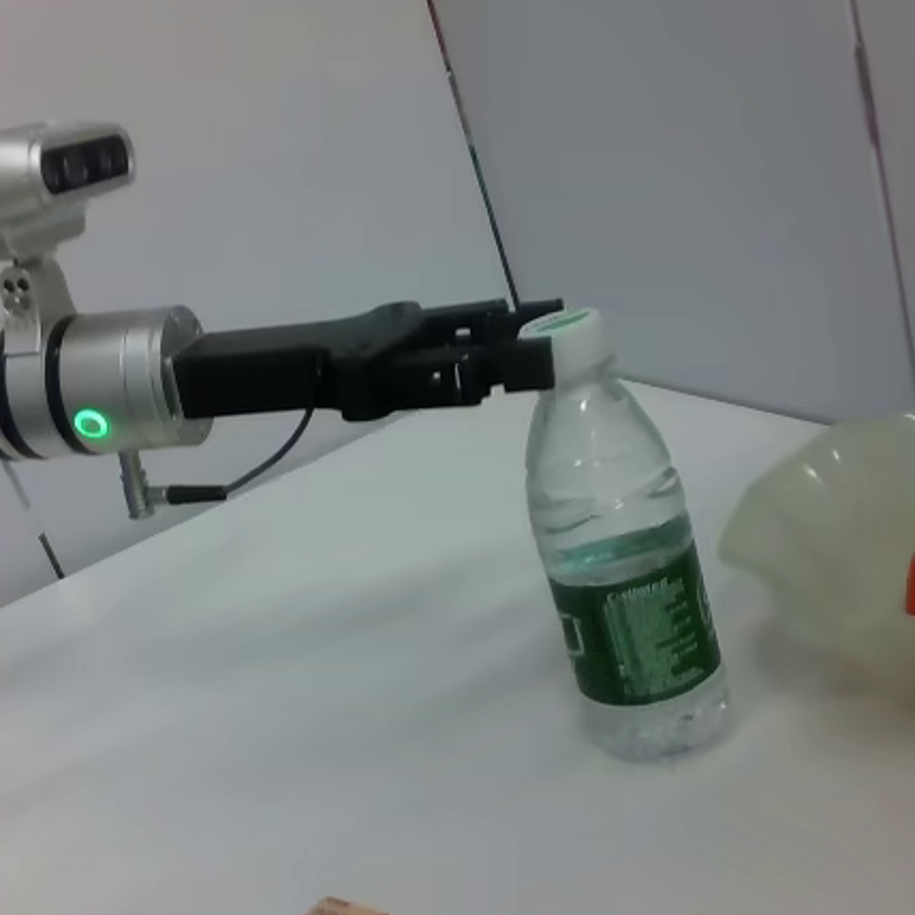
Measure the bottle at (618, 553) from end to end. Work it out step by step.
Actual span ≈ 18.2 cm
Opposite edges: (559, 315), (668, 753)
Span in pixels = sqrt((668 - 559)^2 + (753 - 315)^2) = 451 px
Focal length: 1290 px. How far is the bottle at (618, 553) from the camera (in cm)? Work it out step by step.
Depth = focal length * actual span / span in pixels = 1290 * 18.2 / 451 = 52.1 cm
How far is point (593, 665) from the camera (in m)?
0.516
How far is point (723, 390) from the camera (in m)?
0.838
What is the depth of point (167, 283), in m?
0.907
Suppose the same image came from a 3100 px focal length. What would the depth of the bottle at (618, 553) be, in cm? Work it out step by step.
Depth = focal length * actual span / span in pixels = 3100 * 18.2 / 451 = 125.1 cm
